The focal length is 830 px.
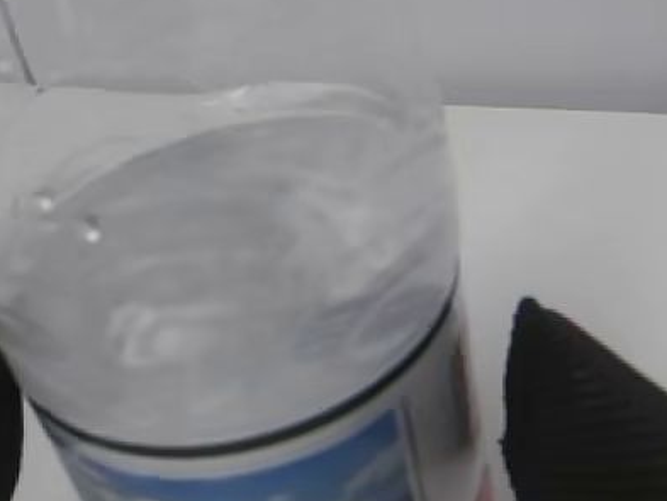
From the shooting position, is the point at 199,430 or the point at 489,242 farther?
the point at 489,242

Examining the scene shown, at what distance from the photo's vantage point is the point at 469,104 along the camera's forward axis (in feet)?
1.387

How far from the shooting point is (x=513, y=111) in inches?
15.43

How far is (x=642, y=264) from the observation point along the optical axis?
29.4cm

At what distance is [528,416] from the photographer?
0.357 feet

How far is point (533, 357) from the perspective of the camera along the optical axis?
108 millimetres

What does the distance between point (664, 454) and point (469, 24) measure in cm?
33.7

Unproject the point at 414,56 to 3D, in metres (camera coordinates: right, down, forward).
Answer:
(0.039, -0.093, 0.398)

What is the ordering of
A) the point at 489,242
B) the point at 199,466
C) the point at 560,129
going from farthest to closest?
the point at 560,129
the point at 489,242
the point at 199,466

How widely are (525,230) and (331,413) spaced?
0.238 meters

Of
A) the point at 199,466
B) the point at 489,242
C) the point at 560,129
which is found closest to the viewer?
the point at 199,466

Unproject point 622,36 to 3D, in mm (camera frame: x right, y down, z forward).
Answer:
(126, -94, 371)

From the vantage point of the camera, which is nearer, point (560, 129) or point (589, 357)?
point (589, 357)

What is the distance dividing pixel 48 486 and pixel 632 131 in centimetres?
26.7

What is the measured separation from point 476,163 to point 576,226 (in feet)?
0.199

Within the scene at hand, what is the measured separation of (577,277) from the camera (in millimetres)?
294

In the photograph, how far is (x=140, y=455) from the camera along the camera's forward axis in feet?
0.303

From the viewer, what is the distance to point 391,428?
100 millimetres

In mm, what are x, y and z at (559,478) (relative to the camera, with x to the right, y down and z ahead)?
(26, 26, 101)

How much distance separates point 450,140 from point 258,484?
30.4 centimetres

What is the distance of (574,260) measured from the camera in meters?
0.300

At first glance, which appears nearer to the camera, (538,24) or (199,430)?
(199,430)
